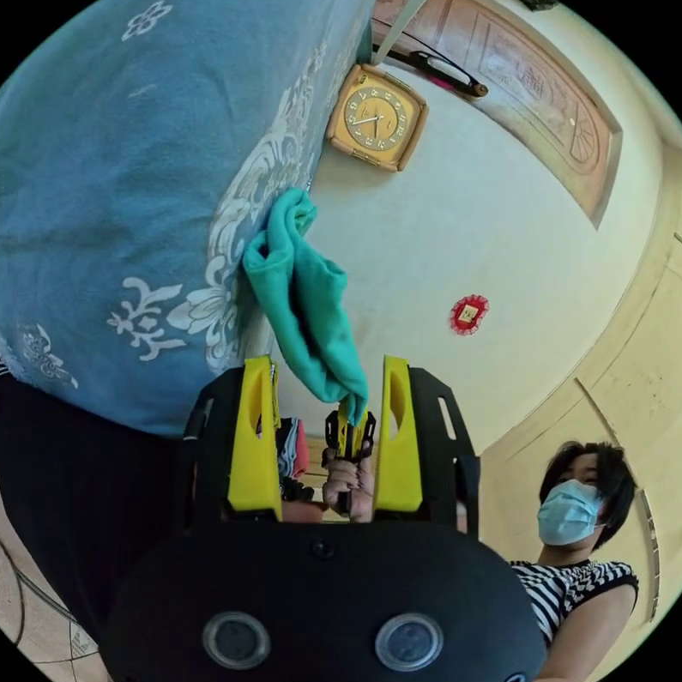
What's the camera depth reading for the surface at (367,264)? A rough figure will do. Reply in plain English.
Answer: It's 1.4 m away.
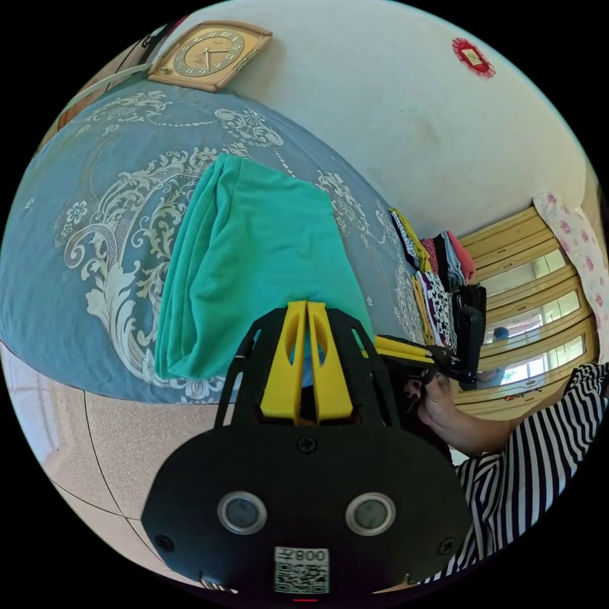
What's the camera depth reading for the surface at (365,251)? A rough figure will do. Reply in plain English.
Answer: It's 0.6 m away.
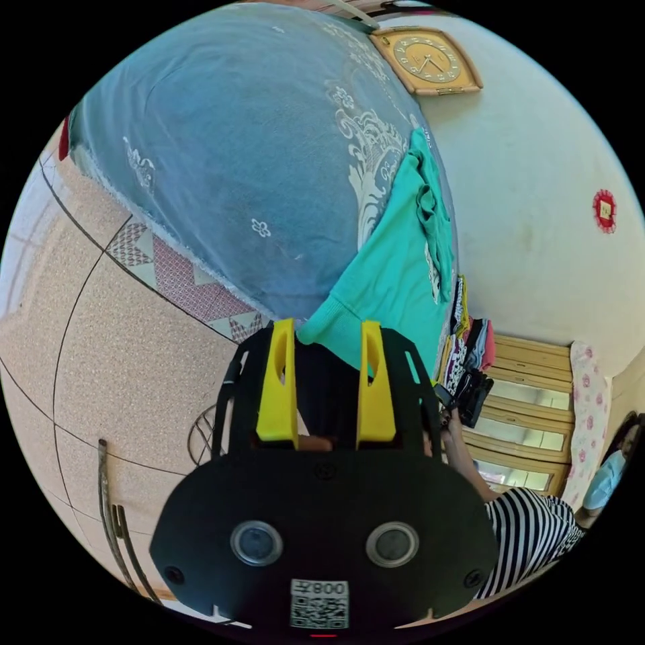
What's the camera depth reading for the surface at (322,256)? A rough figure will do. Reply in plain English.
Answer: It's 0.2 m away.
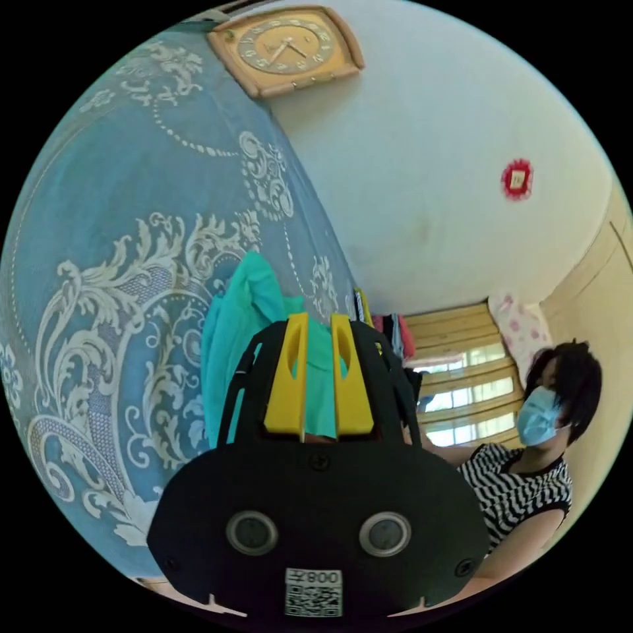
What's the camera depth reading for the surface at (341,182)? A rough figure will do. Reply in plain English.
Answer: It's 0.8 m away.
